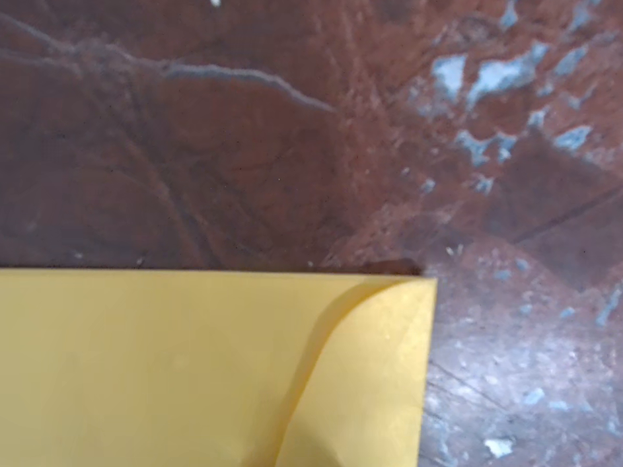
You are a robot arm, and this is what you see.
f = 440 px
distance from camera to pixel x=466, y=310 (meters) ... 0.09
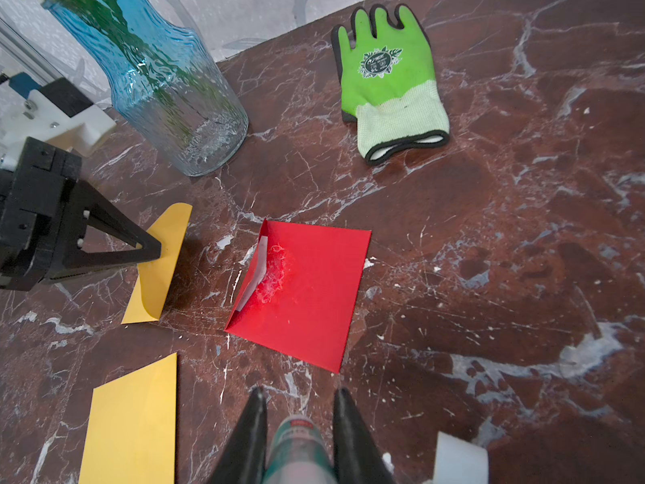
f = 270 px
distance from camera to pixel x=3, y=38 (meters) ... 0.50
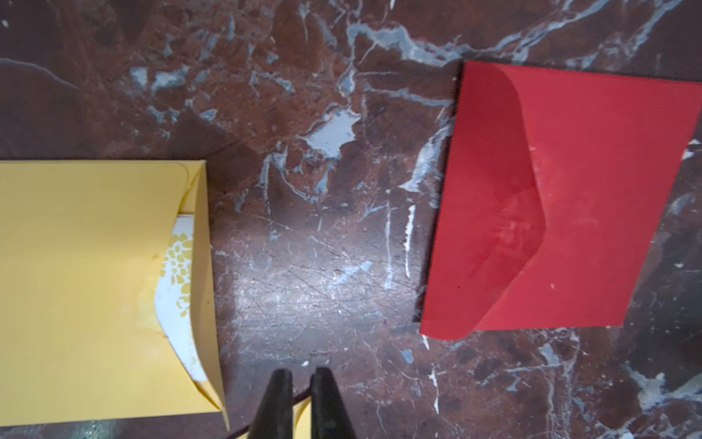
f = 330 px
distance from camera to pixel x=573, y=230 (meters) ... 0.16
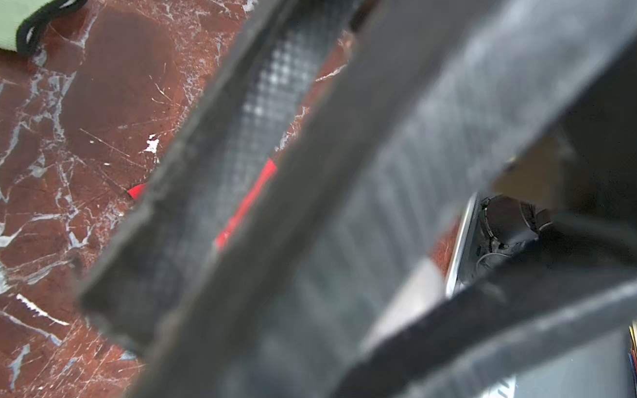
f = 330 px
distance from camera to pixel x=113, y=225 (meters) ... 0.26
